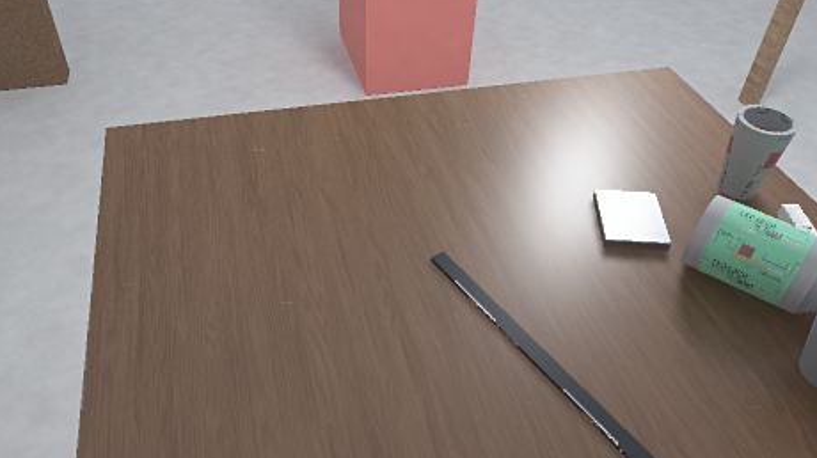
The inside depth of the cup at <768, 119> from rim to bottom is 8.1 cm.
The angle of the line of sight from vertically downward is 49°.
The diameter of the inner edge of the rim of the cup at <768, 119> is 4.6 cm.
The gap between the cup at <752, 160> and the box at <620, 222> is 7.8 cm.
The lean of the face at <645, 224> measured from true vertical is 90°.
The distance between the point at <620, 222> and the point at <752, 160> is 14.6 cm.
